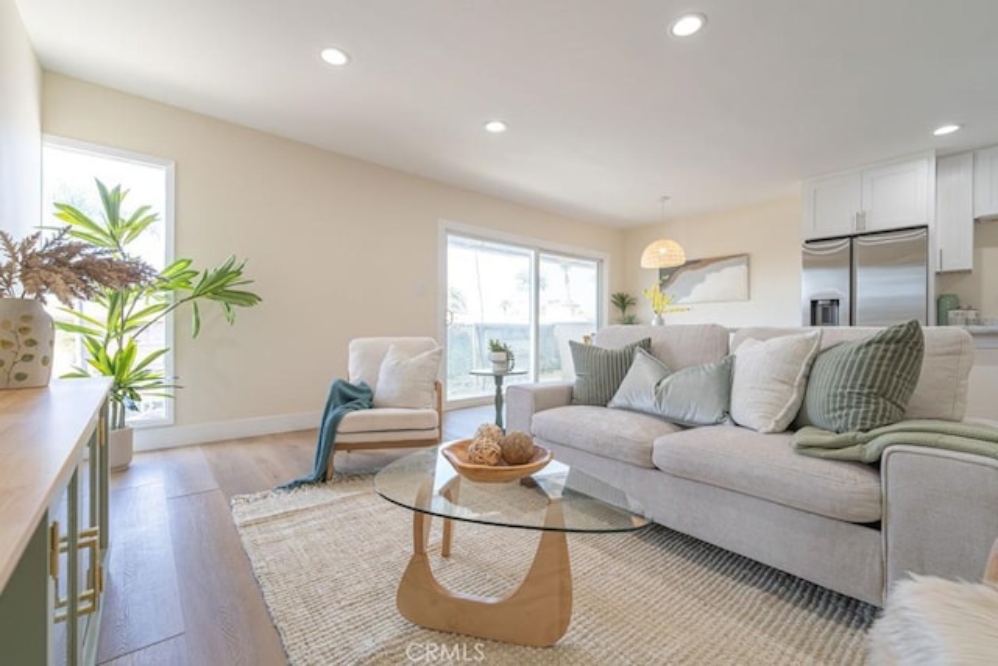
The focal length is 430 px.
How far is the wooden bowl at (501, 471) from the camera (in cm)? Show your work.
Opposite edges: (441, 450), (551, 461)
Physical size ≈ 36.3 cm
Apparent size = sqrt((551 - 441)^2 + (461 - 450)^2) = 111 px
Distance from the camera = focal length * physical size / apparent size = 430 * 36.3 / 111 = 140.6 cm
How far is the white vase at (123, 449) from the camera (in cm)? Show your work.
Opposite edges: (121, 427), (121, 470)
Physical size ≈ 27.4 cm
Apparent size = 470 - 427 = 43 px
Distance from the camera = focal length * physical size / apparent size = 430 * 27.4 / 43 = 274.0 cm
